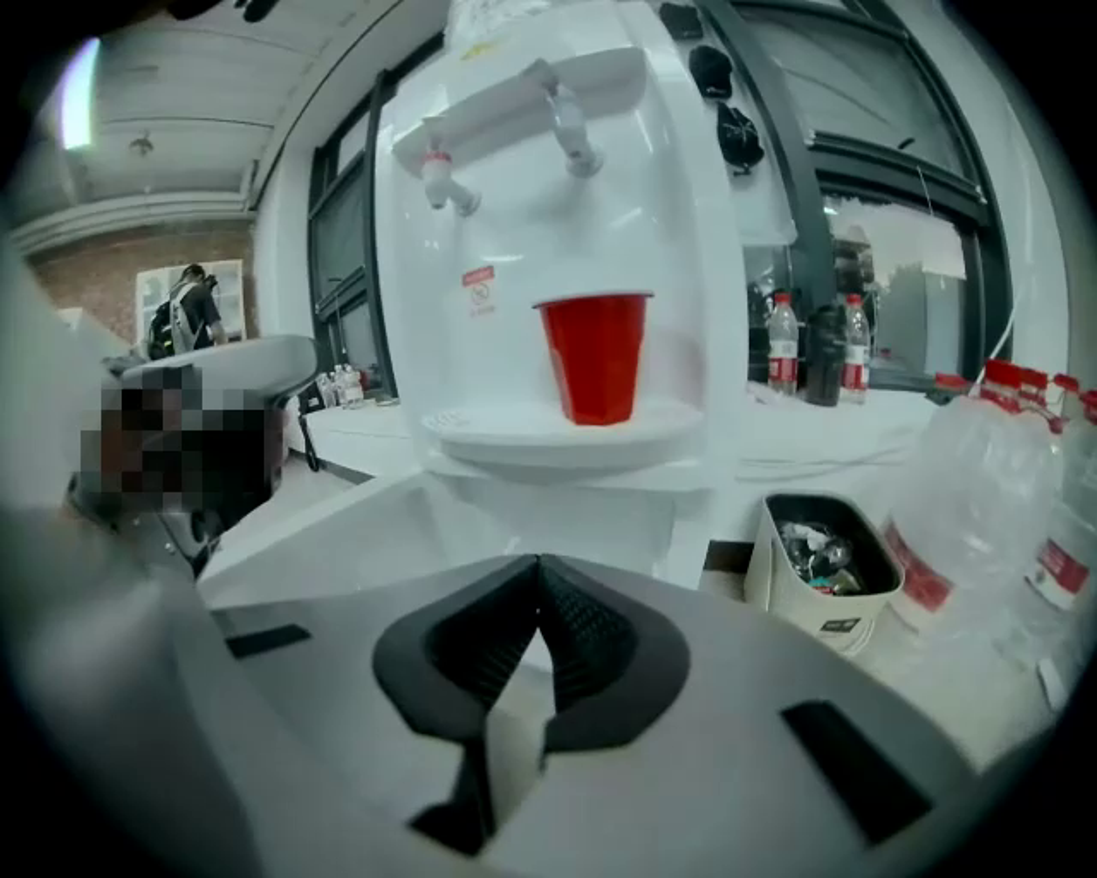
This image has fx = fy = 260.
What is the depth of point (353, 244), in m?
1.069
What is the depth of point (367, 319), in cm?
131.4
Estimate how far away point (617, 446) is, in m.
0.159
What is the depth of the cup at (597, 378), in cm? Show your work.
Actual size ~ 7.4 cm
Endpoints: (591, 295), (601, 425)
Apparent size = sqrt((601 - 591)**2 + (425 - 295)**2) = 130 px
Depth = focal length * actual size / apparent size = 260 * 7.4 / 130 = 14.8 cm
